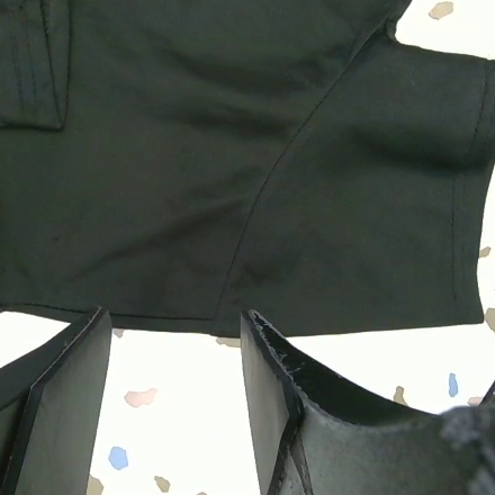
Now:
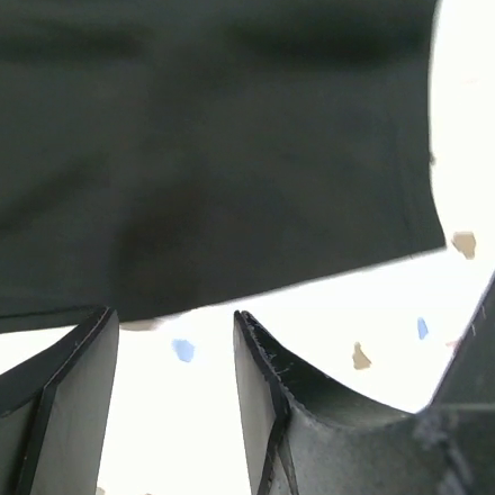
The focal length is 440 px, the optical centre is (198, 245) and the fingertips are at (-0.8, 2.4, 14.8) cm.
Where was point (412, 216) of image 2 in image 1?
[458, 293]
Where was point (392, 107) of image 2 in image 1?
[456, 207]
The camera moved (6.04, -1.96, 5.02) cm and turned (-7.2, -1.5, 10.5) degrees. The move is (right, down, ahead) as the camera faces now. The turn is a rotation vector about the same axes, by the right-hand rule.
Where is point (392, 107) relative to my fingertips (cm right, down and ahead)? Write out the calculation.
Same point in image 1: (456, 207)
Lens distortion: small
Without the rotation = (456, 207) rotated by (7.2, 1.5, -10.5) degrees = (462, 100)
Disparity in x = 462 − 392 = 70 px
Pixels from centre = 462 − 198 = 264 px
Depth = (focal length × move right − pixels from centre × move ahead) ÷ disparity = (440 × 6.04 − 264 × 5.02) ÷ 70 = (2657.6 − 1325.28) ÷ 70 = 1332.32 ÷ 70 = 19.0 cm
Right of the camera = (x − centre x) × depth ÷ focal length = (392 − 198) × 19.0 ÷ 440 = 8.4 cm
Down from the camera = (y − centre y) × depth ÷ focal length = (107 − 245) × 19.0 ÷ 440 = -6.0 cm
Offset = (right, down, depth) − fingertips = (8.4, -6.0, 19.0) − (-0.8, 2.4, 14.8) = (9.2, -8.4, 4.2) cm
Is that point where the fingertips would close? no
